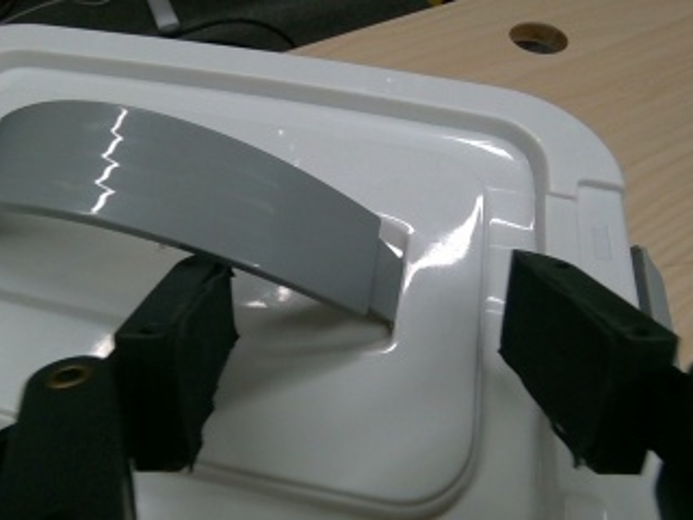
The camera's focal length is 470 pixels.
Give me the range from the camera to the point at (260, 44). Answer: 150.1 cm
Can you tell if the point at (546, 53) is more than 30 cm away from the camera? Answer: yes
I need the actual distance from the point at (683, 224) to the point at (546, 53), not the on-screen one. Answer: 19.7 cm
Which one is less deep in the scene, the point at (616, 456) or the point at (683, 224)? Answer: the point at (616, 456)
